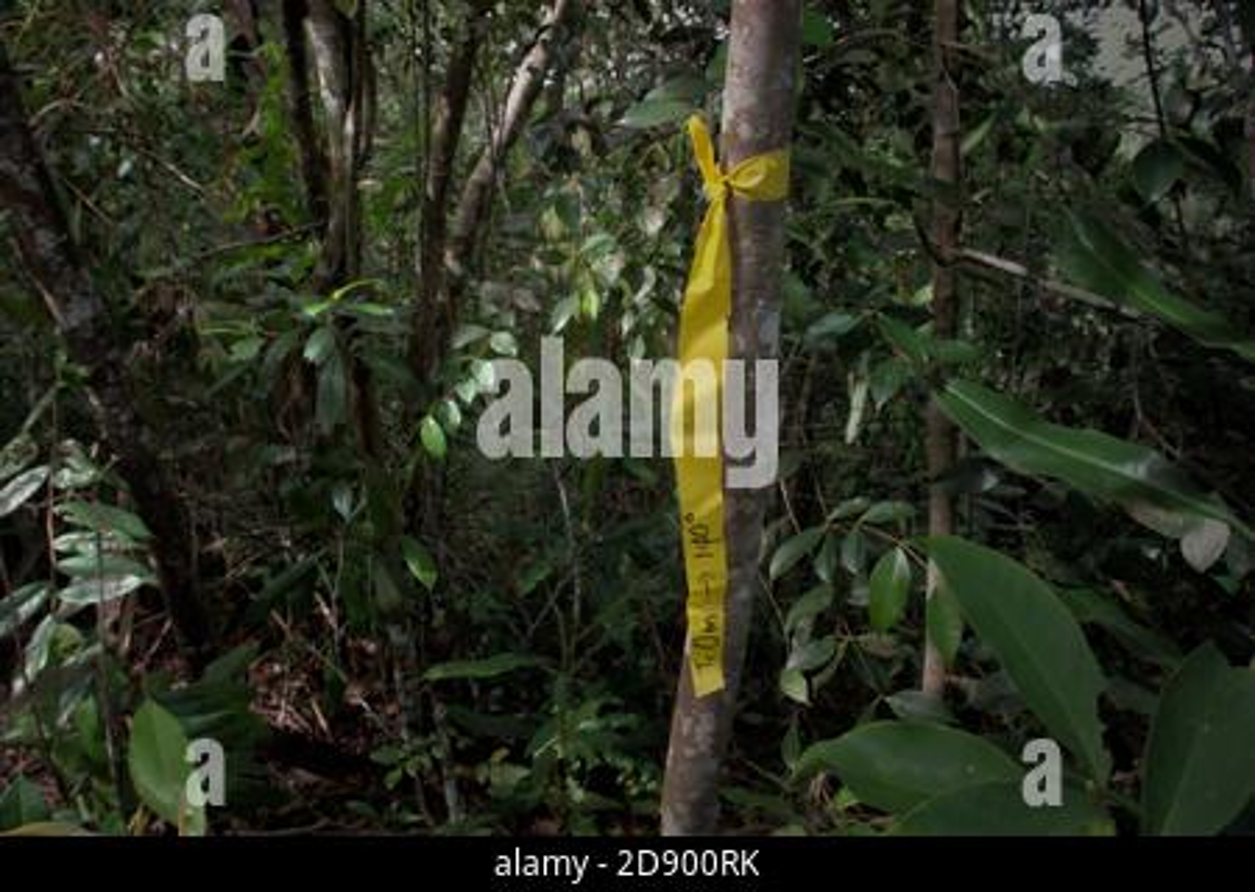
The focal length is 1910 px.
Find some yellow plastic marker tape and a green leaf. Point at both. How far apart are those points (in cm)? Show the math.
Yellow plastic marker tape: at (706, 391), depth: about 107.8 cm
Green leaf: at (1030, 642), depth: about 101.0 cm
Difference across the image: about 21.6 cm
Depth difference = 107.8 - 101.0 = 6.8 cm
Total distance = sqrt(difference across the image^2 + depth difference^2) = sqrt(21.6^2 + 6.8^2) = 22.6 cm
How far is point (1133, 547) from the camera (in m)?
1.341
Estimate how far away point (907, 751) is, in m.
1.013
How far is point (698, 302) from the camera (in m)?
1.073
